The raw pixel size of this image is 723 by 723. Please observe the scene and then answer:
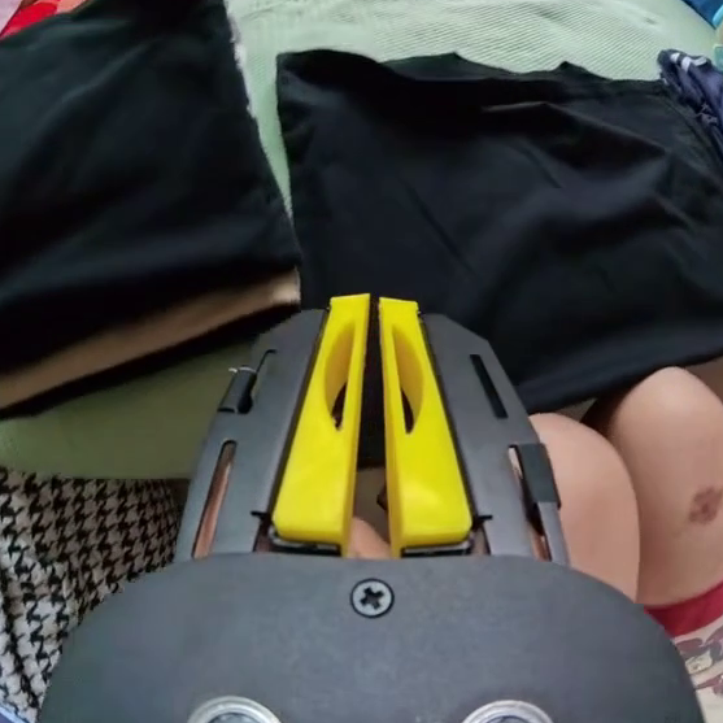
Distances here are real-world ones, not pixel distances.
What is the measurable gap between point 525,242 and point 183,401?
38.8cm

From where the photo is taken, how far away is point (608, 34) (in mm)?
441

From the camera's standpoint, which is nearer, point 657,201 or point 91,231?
point 91,231

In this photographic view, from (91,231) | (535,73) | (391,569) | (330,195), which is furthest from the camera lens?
(535,73)

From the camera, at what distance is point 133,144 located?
0.227 meters

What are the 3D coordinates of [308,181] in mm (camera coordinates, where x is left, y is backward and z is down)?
(58, -352, -188)

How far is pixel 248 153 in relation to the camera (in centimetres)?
27.4

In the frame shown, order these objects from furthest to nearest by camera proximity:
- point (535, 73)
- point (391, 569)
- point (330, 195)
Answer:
point (535, 73) > point (330, 195) > point (391, 569)

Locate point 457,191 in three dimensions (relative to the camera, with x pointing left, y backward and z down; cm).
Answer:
(-10.5, -36.3, -18.6)

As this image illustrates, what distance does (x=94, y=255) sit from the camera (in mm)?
217

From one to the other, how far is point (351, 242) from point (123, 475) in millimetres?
367

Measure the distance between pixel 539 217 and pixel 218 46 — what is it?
1.241 feet

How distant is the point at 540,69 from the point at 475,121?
0.689 ft

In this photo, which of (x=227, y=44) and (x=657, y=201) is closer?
(x=227, y=44)

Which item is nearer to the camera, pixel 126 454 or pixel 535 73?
pixel 126 454

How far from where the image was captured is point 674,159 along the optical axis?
382 mm

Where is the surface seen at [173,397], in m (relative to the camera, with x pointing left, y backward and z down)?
(0.184, -0.333, 0.038)

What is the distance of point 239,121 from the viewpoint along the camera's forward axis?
26.5 centimetres

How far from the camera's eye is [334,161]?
0.355 m

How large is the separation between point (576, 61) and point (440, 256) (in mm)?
494

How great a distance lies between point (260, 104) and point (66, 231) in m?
0.287

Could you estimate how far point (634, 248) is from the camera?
35.1 cm

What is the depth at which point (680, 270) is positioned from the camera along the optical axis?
1.159ft
